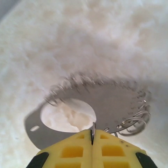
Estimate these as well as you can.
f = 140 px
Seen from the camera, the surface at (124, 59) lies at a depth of 229 mm.
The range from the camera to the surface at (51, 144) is 220 mm.
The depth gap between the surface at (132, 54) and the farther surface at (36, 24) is 176 mm.
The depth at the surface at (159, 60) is 201 mm.
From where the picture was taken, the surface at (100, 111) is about 208 mm away.
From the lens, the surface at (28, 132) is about 250 mm away.
